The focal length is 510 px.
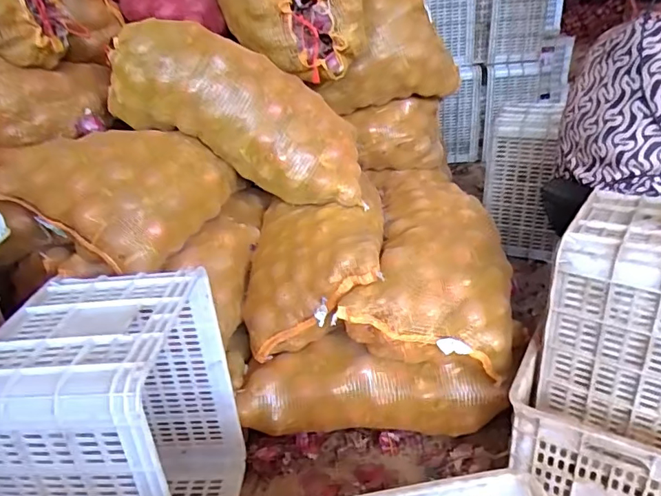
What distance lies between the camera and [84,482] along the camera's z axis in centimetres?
72.4

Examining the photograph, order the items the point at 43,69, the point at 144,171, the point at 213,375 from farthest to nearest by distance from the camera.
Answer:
the point at 43,69 > the point at 144,171 > the point at 213,375

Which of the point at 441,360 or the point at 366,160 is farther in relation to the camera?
the point at 366,160

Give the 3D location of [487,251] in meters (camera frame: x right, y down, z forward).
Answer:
(0.369, 0.009, 1.194)

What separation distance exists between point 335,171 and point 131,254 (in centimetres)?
53.1

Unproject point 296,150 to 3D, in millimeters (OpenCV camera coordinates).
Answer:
(-86, -244, 1273)

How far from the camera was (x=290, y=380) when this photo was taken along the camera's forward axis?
1176 mm

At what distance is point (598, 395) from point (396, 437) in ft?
1.439

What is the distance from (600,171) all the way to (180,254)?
996mm

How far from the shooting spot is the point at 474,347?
41.54 inches

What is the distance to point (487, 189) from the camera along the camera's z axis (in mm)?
1810

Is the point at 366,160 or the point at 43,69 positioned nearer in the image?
the point at 43,69

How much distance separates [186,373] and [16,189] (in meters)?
0.545

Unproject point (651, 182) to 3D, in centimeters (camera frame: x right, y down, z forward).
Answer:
(70.6, -14.3, 112.3)

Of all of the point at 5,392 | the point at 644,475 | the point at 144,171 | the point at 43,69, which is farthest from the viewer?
the point at 43,69

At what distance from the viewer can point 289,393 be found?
1.164m

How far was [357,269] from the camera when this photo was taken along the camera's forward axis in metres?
1.076

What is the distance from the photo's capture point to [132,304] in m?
0.839

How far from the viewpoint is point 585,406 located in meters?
0.982

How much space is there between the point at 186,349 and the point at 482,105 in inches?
89.57

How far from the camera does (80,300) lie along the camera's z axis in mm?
878

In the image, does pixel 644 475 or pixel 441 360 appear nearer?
pixel 644 475

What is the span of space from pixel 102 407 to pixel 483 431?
2.784 ft
